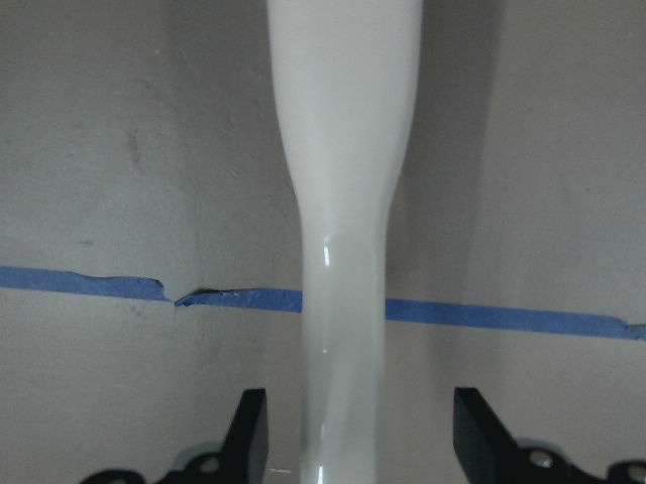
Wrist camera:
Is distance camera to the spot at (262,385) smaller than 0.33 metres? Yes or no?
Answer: yes
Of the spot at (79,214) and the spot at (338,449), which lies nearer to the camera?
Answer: Between the spot at (338,449) and the spot at (79,214), the nearer to the camera turns out to be the spot at (338,449).
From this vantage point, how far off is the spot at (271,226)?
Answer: From the viewpoint of this photo, the spot at (271,226) is 0.185 metres away.
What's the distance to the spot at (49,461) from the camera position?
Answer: From the viewpoint of this photo, the spot at (49,461) is 0.229 metres away.
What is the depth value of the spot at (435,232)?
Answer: The z-distance from the camera to the spot at (435,232) is 0.183 metres.
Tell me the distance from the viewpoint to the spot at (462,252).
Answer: In camera coordinates, the spot at (462,252) has a depth of 0.185 metres.
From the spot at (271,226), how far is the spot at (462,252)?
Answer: From the spot at (271,226) to the spot at (462,252) it is 0.077 metres.
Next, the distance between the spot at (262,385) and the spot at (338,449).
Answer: From the spot at (262,385) to the spot at (338,449) it is 0.091 metres.
